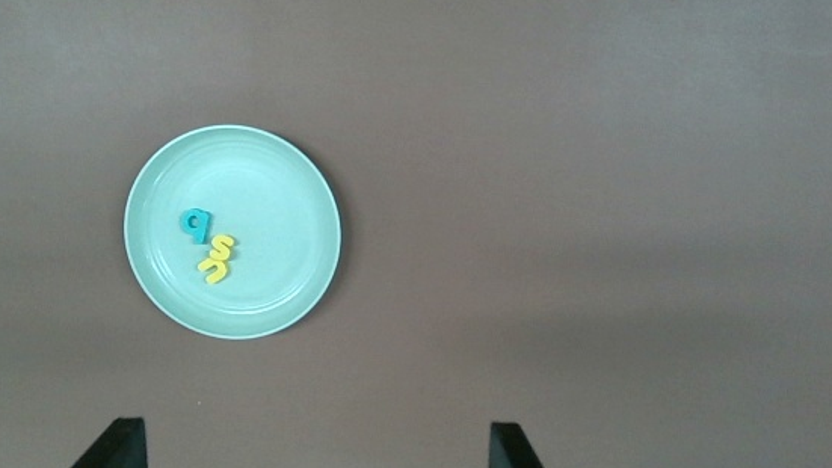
The green plate at (233, 231) has a depth from the camera of 55.2 centimetres.
The green plate at (233, 231) measures 20.0 centimetres across.
